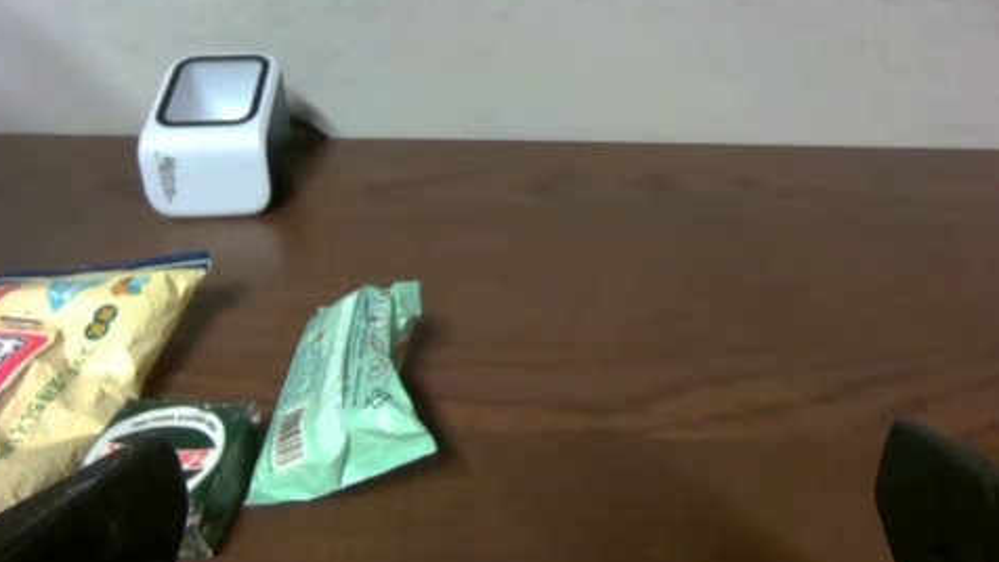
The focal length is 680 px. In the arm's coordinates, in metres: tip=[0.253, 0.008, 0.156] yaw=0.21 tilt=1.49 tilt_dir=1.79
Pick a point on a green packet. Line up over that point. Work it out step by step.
Green packet: pixel (349, 435)
Where the gripper would land: below the picture
Gap right in the picture ≈ -0.073 m
Gap up in the picture ≈ 0.139 m
Picture right, in the arm's axes = (cos(yaw), sin(yaw)) = (cos(0.21), sin(0.21)) = (0.978, 0.208)
Picture up, in the arm's axes = (-sin(yaw), cos(yaw)) = (-0.208, 0.978)
Move = gap right * picture right + gap up * picture up = -0.073 * (0.978, 0.208) + 0.139 * (-0.208, 0.978) = (-0.100, 0.121) m
Target = tip + move = (0.253, 0.008) + (-0.100, 0.121) = (0.153, 0.129) m
Distance to move = sqrt((-0.100)^2 + 0.121^2) = 0.157 m
Lined up already (within 0.02 m)? 0.157 >= 0.02, so no
